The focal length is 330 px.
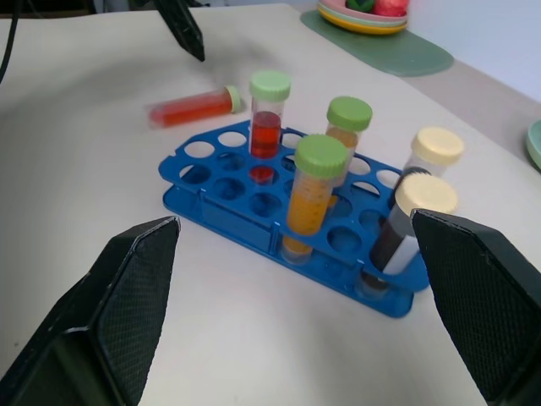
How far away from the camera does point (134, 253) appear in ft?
0.228

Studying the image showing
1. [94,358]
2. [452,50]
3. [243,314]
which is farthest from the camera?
[452,50]

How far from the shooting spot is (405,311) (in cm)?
27.2

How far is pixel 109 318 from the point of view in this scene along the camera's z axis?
0.193ft

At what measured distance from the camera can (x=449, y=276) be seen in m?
0.081

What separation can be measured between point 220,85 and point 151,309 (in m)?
0.455

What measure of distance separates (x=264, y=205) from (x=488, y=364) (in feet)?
0.759

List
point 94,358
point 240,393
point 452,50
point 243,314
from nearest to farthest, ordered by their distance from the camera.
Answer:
point 94,358 → point 240,393 → point 243,314 → point 452,50

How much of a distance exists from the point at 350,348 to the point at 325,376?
1.19 inches

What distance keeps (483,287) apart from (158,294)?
7.3 centimetres

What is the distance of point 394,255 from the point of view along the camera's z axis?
9.13 inches

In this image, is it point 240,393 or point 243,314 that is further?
point 243,314

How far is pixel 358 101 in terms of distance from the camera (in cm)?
27.2

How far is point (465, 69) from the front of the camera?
64.3 centimetres

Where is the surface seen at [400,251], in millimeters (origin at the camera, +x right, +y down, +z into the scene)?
(90, 34, 227)

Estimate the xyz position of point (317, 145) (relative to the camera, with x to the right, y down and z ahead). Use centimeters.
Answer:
(3.3, -3.8, 22.4)

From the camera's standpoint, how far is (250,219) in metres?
0.278

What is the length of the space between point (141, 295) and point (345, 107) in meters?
0.234

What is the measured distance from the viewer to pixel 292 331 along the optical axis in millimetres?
254

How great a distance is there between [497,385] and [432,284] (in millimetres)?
28

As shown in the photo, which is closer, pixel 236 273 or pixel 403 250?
pixel 403 250

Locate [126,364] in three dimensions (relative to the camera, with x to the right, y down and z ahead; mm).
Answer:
(-28, 31, 64)
